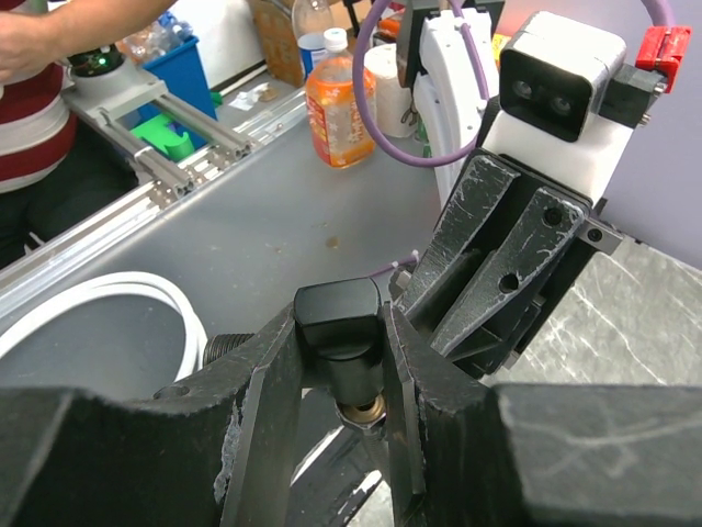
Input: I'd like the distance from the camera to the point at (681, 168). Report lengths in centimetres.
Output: 53.7 cm
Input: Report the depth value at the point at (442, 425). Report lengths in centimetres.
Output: 4.2 cm
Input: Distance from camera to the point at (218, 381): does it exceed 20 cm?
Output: No
